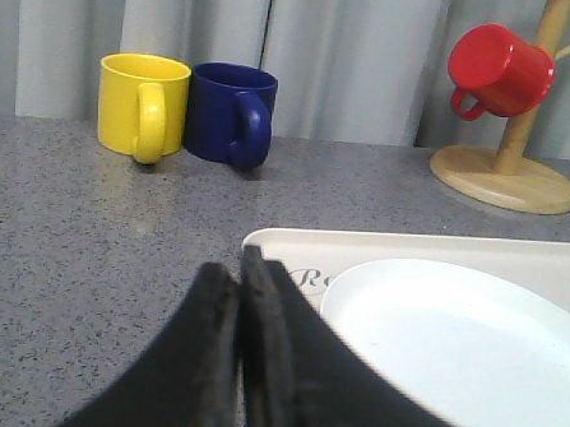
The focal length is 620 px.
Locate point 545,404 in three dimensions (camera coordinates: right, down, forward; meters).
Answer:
(0.149, 0.109, 0.387)

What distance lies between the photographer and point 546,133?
0.805 metres

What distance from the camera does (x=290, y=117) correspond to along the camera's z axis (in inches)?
28.10

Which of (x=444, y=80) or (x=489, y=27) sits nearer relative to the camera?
(x=489, y=27)

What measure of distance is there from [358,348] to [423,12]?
424mm

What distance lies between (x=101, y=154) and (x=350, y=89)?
293mm

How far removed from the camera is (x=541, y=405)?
38.5 cm

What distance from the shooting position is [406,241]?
52.2cm

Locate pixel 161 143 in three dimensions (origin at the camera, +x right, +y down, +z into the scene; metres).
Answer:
(-0.113, -0.064, 0.563)

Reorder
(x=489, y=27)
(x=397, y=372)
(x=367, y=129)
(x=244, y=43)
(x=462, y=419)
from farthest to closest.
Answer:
1. (x=367, y=129)
2. (x=244, y=43)
3. (x=489, y=27)
4. (x=397, y=372)
5. (x=462, y=419)

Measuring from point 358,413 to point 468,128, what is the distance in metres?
0.749

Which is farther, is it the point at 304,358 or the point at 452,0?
the point at 452,0

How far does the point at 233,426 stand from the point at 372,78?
0.654 m

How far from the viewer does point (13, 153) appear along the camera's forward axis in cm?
55.9

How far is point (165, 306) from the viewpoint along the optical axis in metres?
0.400

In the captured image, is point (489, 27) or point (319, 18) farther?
point (319, 18)

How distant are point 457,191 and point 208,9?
32.3cm

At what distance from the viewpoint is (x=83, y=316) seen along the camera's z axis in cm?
37.8

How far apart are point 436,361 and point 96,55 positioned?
46.9 centimetres

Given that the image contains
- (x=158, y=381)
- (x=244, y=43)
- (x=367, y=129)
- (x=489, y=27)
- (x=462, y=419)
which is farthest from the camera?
(x=367, y=129)

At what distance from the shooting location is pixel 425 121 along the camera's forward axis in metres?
0.766

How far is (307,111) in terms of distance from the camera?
2.351 ft

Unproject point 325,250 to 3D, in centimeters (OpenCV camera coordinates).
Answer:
(3.2, 2.9, 49.8)
